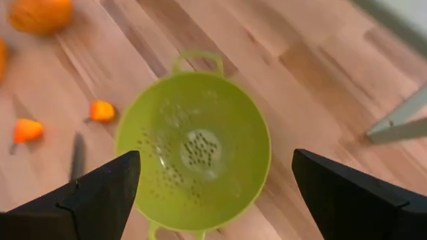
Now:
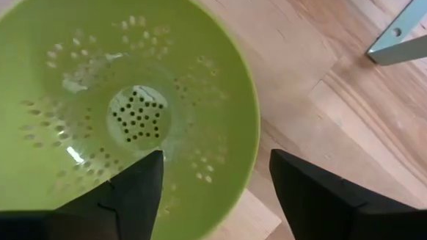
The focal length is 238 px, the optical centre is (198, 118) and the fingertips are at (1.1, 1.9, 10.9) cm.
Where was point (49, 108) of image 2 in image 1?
[151, 134]
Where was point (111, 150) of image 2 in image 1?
[179, 167]
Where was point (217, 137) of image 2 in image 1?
[246, 171]
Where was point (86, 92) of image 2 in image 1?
[173, 129]
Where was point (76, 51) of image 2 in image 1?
[175, 106]
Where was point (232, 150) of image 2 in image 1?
[253, 178]
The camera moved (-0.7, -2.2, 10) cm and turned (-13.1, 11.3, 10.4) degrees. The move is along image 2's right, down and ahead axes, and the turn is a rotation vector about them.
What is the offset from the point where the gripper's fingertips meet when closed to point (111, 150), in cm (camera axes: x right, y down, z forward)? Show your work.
Same point in image 1: (179, 167)
Lens distortion: small
With the camera's turn undone = (179, 167) rotated by (13.1, -11.3, -10.4) degrees = (136, 120)
Disparity in y = 120 - 150 = -30 px
Pixels from centre = 120 - 118 = 2 px
Depth = (focal length · move down - pixels from centre · move ahead) / disparity = (238 · (-2.2) - 2 · 10) / (-30) = (-523.6 - 20) / (-30) = -543.6 / (-30) = 18.1 cm
Right of the camera = (x - centre x) · depth / focal length = (111 - 198) · 18.1 / 238 = -6.6 cm
Down from the camera = (y - centre y) · depth / focal length = (150 - 118) · 18.1 / 238 = 2.4 cm
Offset = (right, down, depth) - fingertips = (-6.6, 2.4, 18.1) - (1.1, 1.9, 10.9) = (-7.7, 0.5, 7.2) cm
Between the fingers? no
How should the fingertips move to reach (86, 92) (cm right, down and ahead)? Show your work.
Same point in image 1: (173, 129)
Lens distortion: small
With the camera's turn undone = (173, 129) rotated by (13.1, -11.3, -10.4) degrees = (121, 83)
Disparity in x = 121 - 86 = 35 px
Pixels from centre = 121 - 198 = -77 px
Depth = (focal length · move right - pixels from centre · move ahead) / disparity = (238 · (-0.7) - (-77) · 10) / 35 = (-166.6 - (-770)) / 35 = 603.4 / 35 = 17.2 cm
Right of the camera = (x - centre x) · depth / focal length = (86 - 198) · 17.2 / 238 = -8.1 cm
Down from the camera = (y - centre y) · depth / focal length = (92 - 118) · 17.2 / 238 = -1.9 cm
Offset = (right, down, depth) - fingertips = (-8.1, -1.9, 17.2) - (1.1, 1.9, 10.9) = (-9.2, -3.8, 6.3) cm
Between the fingers? no
